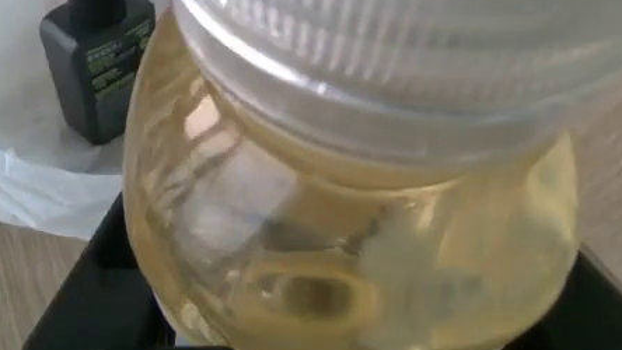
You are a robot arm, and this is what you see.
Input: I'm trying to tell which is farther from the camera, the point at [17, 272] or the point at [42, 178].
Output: The point at [17, 272] is further.
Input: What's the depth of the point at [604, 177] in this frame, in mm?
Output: 349 mm from the camera.
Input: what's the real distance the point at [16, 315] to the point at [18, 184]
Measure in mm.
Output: The distance is about 82 mm.
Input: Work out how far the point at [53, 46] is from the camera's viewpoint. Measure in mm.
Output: Looks like 248 mm.
